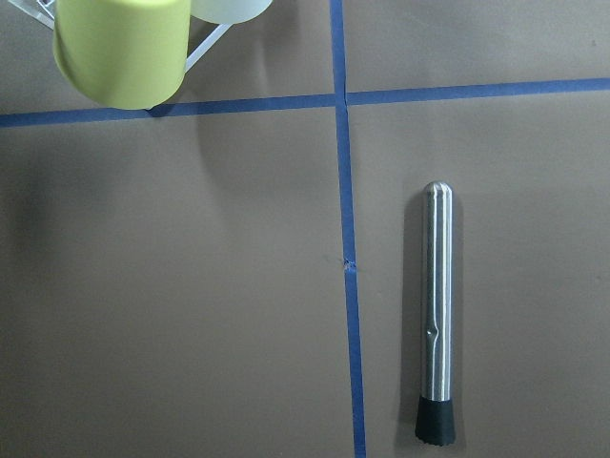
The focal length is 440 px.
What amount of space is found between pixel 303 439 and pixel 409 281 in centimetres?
16.2

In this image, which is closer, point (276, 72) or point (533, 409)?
point (276, 72)

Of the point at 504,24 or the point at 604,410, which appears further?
the point at 604,410

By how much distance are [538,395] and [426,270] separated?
149 mm

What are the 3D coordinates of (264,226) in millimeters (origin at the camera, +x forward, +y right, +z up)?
(361, -33, 4)

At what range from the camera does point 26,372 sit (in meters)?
0.368

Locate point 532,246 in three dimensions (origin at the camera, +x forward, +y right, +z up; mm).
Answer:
(365, 187, -12)

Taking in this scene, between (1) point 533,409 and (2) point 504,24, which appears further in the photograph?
(1) point 533,409

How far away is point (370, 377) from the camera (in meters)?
0.373

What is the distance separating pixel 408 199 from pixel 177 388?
24.7cm

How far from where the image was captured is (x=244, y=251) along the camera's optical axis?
362 mm

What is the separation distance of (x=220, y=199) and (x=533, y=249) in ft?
0.852

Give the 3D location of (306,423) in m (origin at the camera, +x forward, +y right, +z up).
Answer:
(0.375, 0.001, -0.162)

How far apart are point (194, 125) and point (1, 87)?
0.155m

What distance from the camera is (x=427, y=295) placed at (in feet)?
1.173

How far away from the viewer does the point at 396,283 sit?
367mm

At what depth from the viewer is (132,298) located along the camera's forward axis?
1.195 feet

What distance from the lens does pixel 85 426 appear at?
0.373 m

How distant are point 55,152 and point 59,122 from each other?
0.024m

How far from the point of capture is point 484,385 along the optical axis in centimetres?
37.5

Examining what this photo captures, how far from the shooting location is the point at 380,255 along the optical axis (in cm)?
36.4
